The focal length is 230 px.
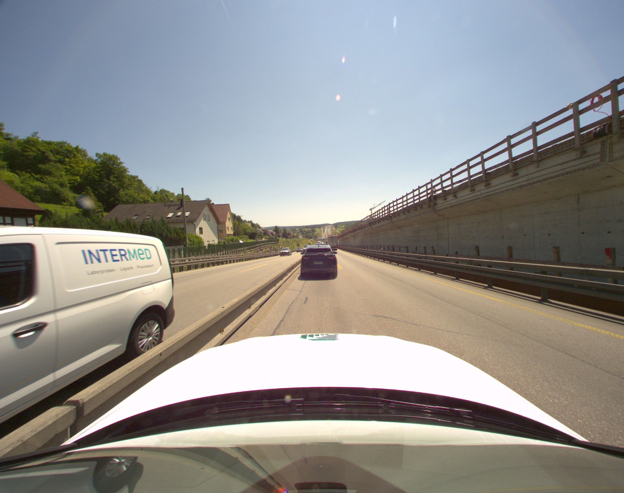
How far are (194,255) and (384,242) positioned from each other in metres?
32.1

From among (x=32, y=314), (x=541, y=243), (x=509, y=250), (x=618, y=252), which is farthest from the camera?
(x=509, y=250)

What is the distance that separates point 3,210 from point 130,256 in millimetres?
34463

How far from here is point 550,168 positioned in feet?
27.8

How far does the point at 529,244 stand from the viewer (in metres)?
10.7

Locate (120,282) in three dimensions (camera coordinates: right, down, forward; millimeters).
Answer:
(-2468, 464, 2947)

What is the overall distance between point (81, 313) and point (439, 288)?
866 centimetres

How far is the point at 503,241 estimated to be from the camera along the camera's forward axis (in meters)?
12.1

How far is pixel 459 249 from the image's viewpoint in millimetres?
15865

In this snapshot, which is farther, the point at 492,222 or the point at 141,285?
the point at 492,222

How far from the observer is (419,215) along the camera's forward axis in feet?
64.1

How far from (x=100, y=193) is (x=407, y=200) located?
68.7 meters

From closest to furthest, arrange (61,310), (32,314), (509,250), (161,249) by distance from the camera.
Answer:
(32,314)
(61,310)
(161,249)
(509,250)

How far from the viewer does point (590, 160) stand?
7.28 m

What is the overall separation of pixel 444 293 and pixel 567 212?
21.6ft

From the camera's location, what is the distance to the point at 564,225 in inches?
359

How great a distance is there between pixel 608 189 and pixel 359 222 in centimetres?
4135

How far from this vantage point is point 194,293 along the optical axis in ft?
14.9

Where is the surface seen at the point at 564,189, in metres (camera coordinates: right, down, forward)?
(9.22, -2.04, 8.66)

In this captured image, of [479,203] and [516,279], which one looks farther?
[479,203]

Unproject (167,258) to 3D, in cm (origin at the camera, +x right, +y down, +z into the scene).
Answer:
(-248, 21, 389)

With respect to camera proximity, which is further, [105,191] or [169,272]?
[105,191]

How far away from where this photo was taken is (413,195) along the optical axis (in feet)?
65.1
